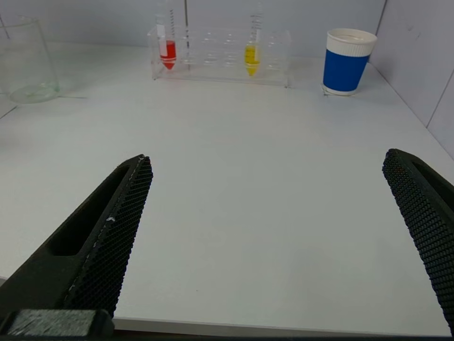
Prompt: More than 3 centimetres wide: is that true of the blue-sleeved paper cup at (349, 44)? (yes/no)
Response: yes

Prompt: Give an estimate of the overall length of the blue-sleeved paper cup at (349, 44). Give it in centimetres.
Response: roughly 11.0 centimetres

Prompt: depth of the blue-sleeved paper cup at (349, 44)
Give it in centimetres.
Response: roughly 45.7 centimetres

